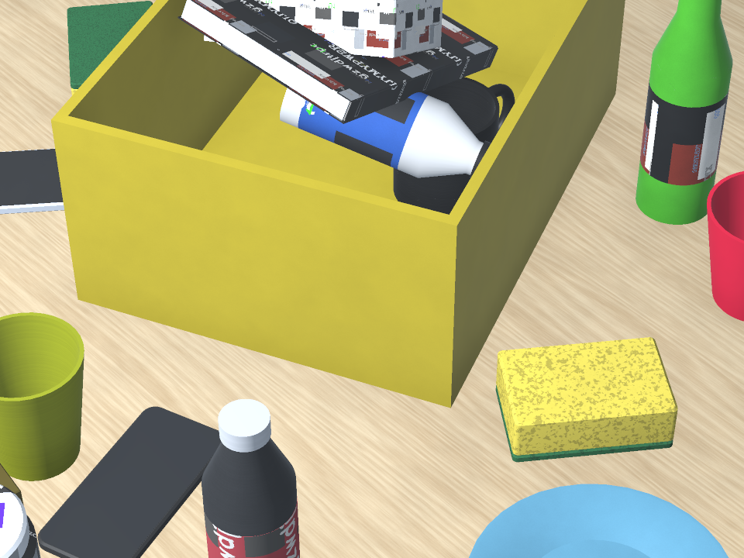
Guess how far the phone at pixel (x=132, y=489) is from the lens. 4.1 feet
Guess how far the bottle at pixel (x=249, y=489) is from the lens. 3.6 feet
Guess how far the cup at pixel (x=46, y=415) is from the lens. 4.0 feet
